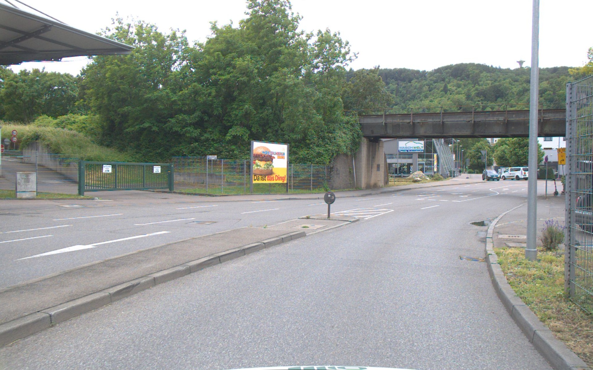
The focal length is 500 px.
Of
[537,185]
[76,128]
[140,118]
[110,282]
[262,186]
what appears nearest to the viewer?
[110,282]

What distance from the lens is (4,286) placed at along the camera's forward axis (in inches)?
263

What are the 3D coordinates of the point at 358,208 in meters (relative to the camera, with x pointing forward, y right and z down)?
(23.05, 2.65, 1.16)

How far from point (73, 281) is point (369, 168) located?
131ft

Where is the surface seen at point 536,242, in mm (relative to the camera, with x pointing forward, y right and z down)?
(8805, 4151, 1024)

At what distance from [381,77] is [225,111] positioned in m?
17.4

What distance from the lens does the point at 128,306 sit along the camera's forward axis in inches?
229

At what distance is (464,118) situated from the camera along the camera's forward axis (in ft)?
131

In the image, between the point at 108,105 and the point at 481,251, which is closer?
the point at 481,251

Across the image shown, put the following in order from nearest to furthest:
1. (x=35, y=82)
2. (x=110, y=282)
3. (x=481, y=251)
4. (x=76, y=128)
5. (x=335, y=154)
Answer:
(x=110, y=282) < (x=481, y=251) < (x=335, y=154) < (x=76, y=128) < (x=35, y=82)

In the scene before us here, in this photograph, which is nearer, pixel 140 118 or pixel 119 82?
pixel 119 82

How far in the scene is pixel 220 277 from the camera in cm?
759

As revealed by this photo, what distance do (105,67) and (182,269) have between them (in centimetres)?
4156

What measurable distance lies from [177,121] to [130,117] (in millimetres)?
6020

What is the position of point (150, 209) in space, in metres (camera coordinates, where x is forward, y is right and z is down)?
(20.85, -6.32, 1.08)

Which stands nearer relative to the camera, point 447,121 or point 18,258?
point 18,258

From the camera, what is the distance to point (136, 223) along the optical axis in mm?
15280

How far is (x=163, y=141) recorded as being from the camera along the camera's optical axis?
42431 mm

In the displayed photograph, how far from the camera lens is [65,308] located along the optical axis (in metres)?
5.23

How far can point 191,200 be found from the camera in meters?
26.4

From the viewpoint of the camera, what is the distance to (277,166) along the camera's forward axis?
3414cm

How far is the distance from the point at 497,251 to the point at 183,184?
29993 millimetres

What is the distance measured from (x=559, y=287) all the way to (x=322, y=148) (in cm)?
3382
